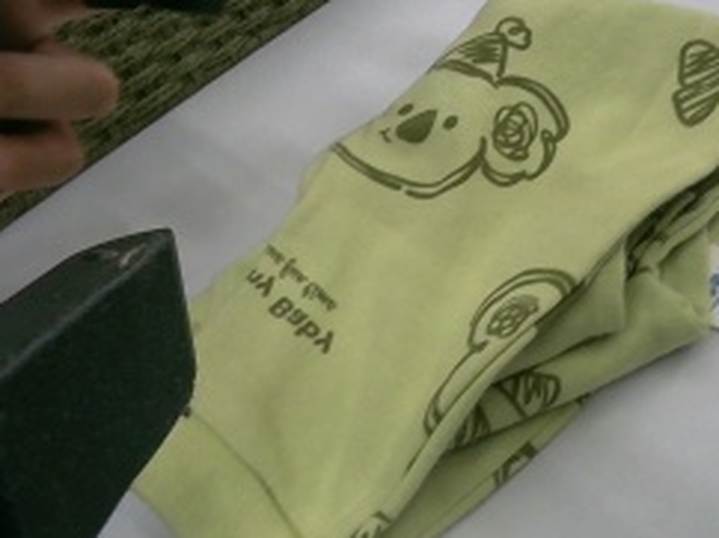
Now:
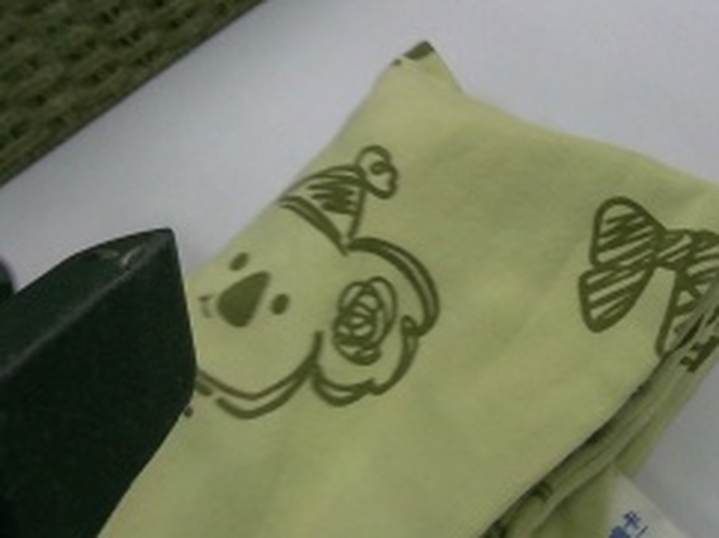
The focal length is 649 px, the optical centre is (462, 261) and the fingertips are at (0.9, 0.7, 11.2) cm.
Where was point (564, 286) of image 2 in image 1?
[662, 100]
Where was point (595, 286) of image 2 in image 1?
[685, 98]
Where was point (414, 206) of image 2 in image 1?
[545, 54]
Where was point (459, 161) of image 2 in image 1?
[576, 21]
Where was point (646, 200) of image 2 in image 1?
[717, 40]
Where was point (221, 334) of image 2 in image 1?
[402, 150]
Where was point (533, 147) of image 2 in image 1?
[630, 8]
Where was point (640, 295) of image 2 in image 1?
out of view
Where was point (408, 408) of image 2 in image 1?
[557, 181]
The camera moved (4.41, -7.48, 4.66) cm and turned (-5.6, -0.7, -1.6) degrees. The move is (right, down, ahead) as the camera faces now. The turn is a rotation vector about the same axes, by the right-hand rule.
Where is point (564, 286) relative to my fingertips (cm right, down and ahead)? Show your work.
In image 1: (662, 100)
Lens distortion: small
With the camera's turn undone = (662, 100) rotated by (5.6, 0.7, 1.6) degrees = (682, 36)
Parallax in y = 36 - 286 = -250 px
Pixels from centre = 36 - 261 = -225 px
Depth = (focal length * move down - pixels from centre * move ahead) / parallax = (649 * (-7.48) - (-225) * 4.66) / (-250) = (-4854.52 - (-1048.5)) / (-250) = -3806.02 / (-250) = 15.2 cm
Right of the camera = (x - centre x) * depth / focal length = (564 - 462) * 15.2 / 649 = 2.4 cm
Down from the camera = (y - centre y) * depth / focal length = (286 - 261) * 15.2 / 649 = 0.6 cm
Offset = (right, down, depth) - fingertips = (2.4, 0.6, 15.2) - (0.9, 0.7, 11.2) = (1.5, -0.1, 4.0) cm
Between the fingers? no
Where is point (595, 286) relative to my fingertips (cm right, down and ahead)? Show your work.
In image 1: (685, 98)
Lens distortion: small
With the camera's turn undone = (685, 98) rotated by (5.6, 0.7, 1.6) degrees = (706, 34)
Parallax in y = 34 - 286 = -252 px
Pixels from centre = 34 - 261 = -227 px
Depth = (focal length * move down - pixels from centre * move ahead) / parallax = (649 * (-7.48) - (-227) * 4.66) / (-252) = (-4854.52 - (-1057.82)) / (-252) = -3796.7 / (-252) = 15.1 cm
Right of the camera = (x - centre x) * depth / focal length = (595 - 462) * 15.1 / 649 = 3.1 cm
Down from the camera = (y - centre y) * depth / focal length = (286 - 261) * 15.1 / 649 = 0.6 cm
Offset = (right, down, depth) - fingertips = (3.1, 0.6, 15.1) - (0.9, 0.7, 11.2) = (2.2, -0.1, 3.9) cm
Between the fingers? no
